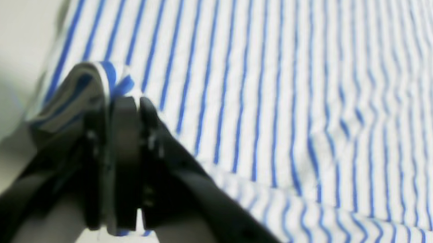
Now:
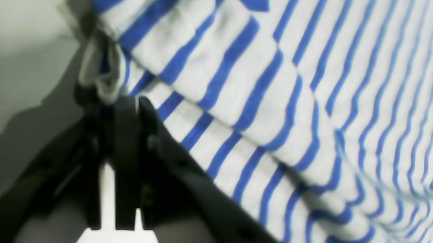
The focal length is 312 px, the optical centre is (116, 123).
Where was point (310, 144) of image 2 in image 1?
[200, 101]
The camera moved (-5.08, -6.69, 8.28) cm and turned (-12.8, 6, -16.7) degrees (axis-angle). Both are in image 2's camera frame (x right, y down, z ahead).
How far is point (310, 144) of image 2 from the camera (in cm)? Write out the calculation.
In image 1: (200, 101)
Lens distortion: small
Corrected for the turn = (200, 101) rotated by (12.8, -6, 16.7) degrees = (181, 52)
Parallax in x = 181 - 310 = -129 px
Pixels from centre = 181 - 116 = 65 px
Depth = (focal length * move right - pixels from centre * move ahead) / parallax = (312 * (-5.08) - 65 * 8.28) / (-129) = (-1584.96 - 538.2) / (-129) = -2123.16 / (-129) = 16.5 cm
